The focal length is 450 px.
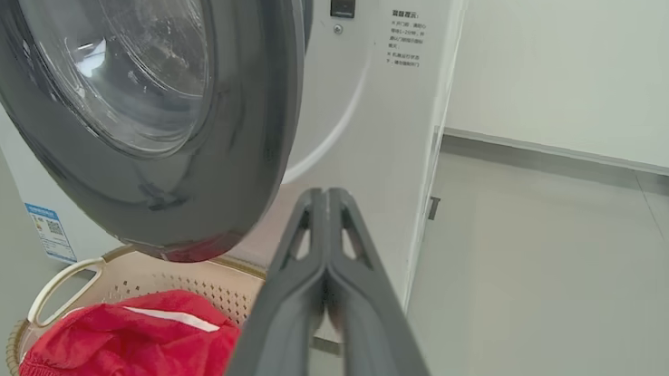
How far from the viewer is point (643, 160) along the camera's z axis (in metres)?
0.956

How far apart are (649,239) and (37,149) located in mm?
1012

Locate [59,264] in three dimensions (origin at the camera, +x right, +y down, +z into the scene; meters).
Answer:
(-0.455, 0.127, 0.712)

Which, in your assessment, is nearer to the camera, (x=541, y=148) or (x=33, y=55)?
(x=33, y=55)

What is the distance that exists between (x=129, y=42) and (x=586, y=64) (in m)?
0.826

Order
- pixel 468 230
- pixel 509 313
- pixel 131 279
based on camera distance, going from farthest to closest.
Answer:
1. pixel 468 230
2. pixel 509 313
3. pixel 131 279

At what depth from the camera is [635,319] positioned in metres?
0.703

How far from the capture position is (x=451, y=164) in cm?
104.5

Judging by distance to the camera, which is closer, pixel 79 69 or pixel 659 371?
pixel 79 69

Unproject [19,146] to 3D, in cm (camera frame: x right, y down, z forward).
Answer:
(-42.0, -5.4, 56.0)

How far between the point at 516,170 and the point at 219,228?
84.0 centimetres

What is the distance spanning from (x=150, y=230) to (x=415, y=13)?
0.323 meters

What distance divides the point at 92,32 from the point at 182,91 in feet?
0.425

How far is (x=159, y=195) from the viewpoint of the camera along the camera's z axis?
42.5 cm

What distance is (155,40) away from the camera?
1.530 ft

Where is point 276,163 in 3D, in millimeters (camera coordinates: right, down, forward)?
(-39, -16, 293)

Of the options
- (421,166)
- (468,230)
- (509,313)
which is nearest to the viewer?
(421,166)

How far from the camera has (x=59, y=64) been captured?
0.468m

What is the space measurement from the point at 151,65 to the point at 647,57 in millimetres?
873

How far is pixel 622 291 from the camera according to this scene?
74.8 centimetres

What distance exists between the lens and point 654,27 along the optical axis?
807mm

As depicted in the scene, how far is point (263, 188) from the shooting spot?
12.38 inches
